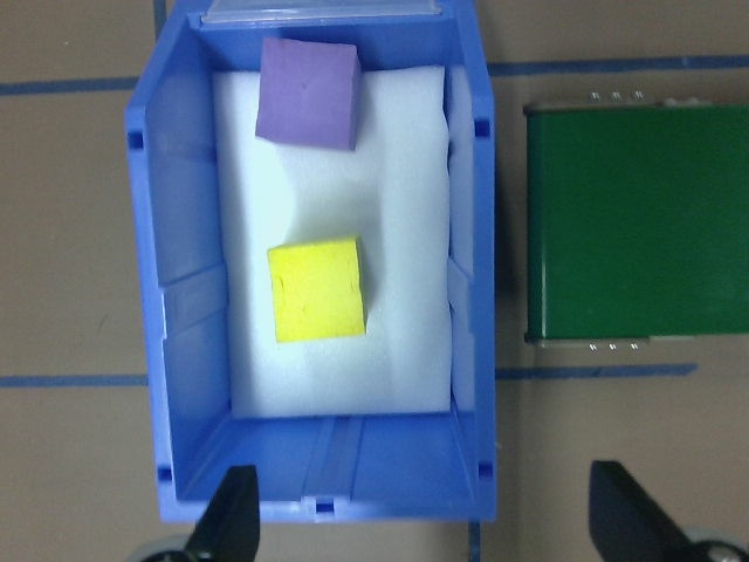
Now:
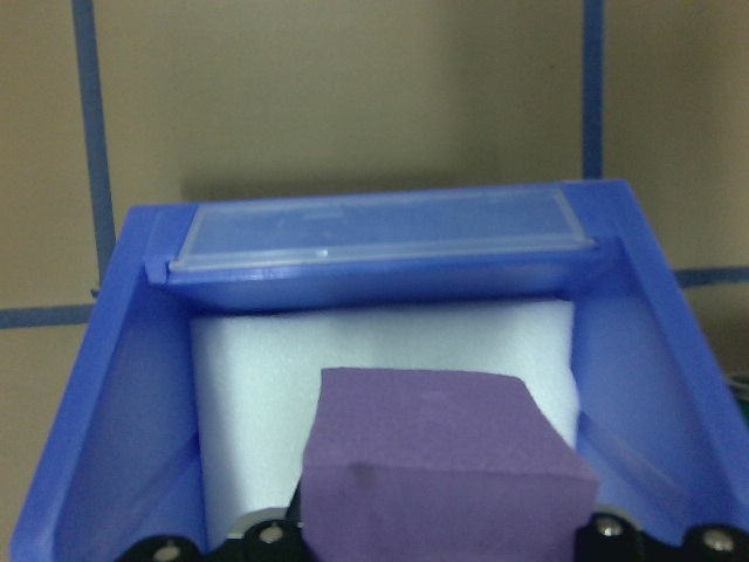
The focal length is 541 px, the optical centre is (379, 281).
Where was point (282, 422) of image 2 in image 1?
[266, 141]
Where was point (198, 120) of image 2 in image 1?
out of view
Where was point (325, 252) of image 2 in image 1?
[292, 11]
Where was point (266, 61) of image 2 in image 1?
out of view
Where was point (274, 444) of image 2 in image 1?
[261, 155]
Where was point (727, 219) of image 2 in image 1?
[557, 28]
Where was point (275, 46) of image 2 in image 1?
out of view
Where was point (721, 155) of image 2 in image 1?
out of view
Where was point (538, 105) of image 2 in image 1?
out of view
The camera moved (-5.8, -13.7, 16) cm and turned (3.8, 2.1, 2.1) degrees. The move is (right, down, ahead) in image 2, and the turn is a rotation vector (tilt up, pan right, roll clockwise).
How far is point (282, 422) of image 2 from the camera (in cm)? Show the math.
Same point in image 1: (266, 141)
Lens distortion: small
Without the rotation = (266, 141) rotated by (-3.8, -2.1, -2.1) degrees = (243, 182)
Shift in y = 182 − 422 = -240 px
Pixels from centre = 182 − 281 = -99 px
Depth = (focal length × move down − pixels from centre × move ahead) / shift = (541 × (-13.7) − (-99) × 16) / (-240) = (-7411.7 − (-1584)) / (-240) = -5827.7 / (-240) = 24.3 cm
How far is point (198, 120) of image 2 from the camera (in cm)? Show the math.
Same point in image 1: out of view, so can't triangulate
Depth by eye ≈ 26.0 cm
